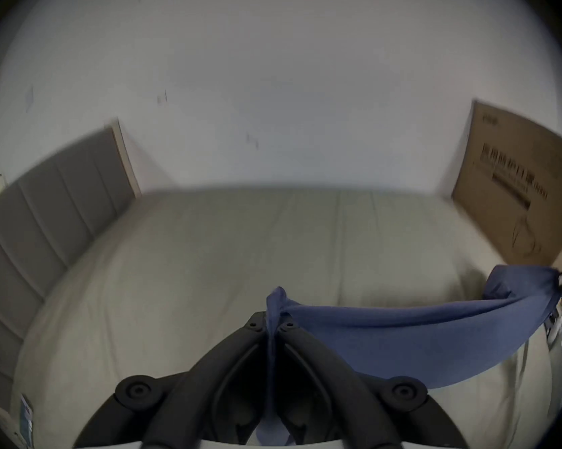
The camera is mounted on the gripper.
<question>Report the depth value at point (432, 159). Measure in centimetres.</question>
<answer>60.7 centimetres</answer>
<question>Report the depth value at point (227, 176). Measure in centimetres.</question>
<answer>72.2 centimetres</answer>
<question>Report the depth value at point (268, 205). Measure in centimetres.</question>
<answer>57.2 centimetres</answer>
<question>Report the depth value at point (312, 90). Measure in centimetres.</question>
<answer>52.5 centimetres</answer>
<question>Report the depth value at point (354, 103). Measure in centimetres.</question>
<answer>53.7 centimetres</answer>
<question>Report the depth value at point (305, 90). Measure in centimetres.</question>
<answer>52.8 centimetres</answer>
